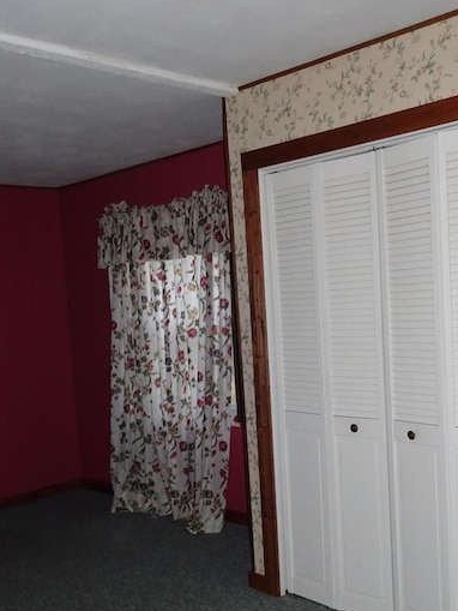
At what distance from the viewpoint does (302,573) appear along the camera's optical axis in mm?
3583

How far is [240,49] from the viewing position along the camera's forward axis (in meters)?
3.14

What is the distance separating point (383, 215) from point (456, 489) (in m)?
1.13

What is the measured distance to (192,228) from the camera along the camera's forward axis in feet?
16.2

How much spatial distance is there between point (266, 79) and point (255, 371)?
1.33 m

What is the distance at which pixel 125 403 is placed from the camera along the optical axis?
216 inches

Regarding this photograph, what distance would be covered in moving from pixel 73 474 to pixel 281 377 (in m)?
3.11

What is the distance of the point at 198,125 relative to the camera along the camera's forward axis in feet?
14.2

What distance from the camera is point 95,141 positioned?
4.52m

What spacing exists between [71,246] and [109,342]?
84 centimetres

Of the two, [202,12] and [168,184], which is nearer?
[202,12]

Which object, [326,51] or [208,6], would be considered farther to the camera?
[326,51]

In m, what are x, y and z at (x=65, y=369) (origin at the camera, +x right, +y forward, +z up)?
(-1.31, 6.15, -0.51)

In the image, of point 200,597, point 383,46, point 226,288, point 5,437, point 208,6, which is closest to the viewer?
point 208,6

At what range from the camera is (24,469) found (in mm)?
5822

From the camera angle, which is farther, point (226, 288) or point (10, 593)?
point (226, 288)

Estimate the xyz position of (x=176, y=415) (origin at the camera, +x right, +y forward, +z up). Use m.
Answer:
(-0.35, 5.16, -0.75)

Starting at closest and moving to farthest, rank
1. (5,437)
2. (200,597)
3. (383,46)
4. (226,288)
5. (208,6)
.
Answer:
(208,6), (383,46), (200,597), (226,288), (5,437)

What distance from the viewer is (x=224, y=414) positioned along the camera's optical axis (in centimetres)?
488

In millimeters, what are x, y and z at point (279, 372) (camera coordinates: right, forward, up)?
(241, 3629, -319)

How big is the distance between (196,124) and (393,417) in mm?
2019

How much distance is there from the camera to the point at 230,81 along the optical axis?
3.59m

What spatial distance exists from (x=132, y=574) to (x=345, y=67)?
9.09 feet
